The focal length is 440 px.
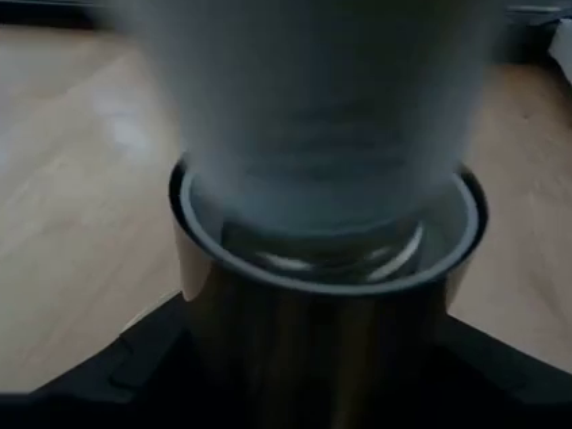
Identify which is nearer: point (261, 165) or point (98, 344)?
point (261, 165)

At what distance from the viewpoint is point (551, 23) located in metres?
0.324

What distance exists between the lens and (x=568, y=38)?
0.995 ft

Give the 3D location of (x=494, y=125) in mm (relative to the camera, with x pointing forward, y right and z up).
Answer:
(258, 116, 50)

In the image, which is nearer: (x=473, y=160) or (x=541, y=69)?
(x=473, y=160)

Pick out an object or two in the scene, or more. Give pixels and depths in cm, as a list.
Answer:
- round metallic socket (327, 315): 5.7 cm

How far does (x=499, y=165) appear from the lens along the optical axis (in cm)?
22.3

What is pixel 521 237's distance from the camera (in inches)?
7.07

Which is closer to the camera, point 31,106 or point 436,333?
point 436,333

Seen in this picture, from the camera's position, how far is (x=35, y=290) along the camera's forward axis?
0.481ft

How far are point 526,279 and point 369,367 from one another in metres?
0.121

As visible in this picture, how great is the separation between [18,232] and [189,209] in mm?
143

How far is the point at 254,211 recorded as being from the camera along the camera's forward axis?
65 millimetres

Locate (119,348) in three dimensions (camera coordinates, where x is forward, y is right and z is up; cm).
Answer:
(6.8, -2.7, -2.2)

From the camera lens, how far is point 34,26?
0.404 meters

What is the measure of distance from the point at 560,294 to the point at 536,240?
28 mm

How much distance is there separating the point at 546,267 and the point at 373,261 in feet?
0.413

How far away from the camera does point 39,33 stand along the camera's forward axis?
386 mm
